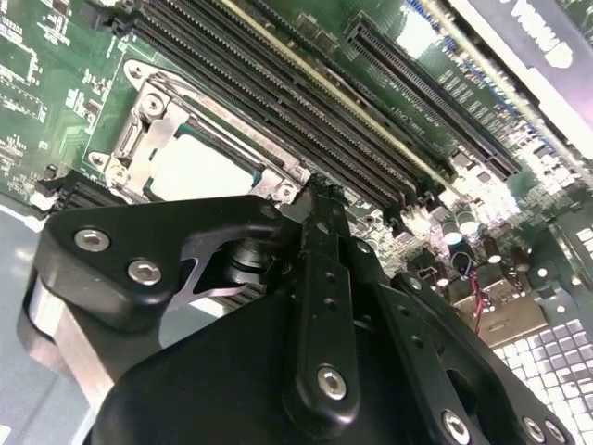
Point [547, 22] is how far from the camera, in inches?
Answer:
around 2.5 in
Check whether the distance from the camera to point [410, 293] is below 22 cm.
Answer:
yes
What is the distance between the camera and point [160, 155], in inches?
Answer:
around 6.6 in
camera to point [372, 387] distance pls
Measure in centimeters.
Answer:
around 7.3 cm
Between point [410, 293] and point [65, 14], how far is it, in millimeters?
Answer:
around 160 mm
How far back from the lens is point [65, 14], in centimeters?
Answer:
around 13.8 cm
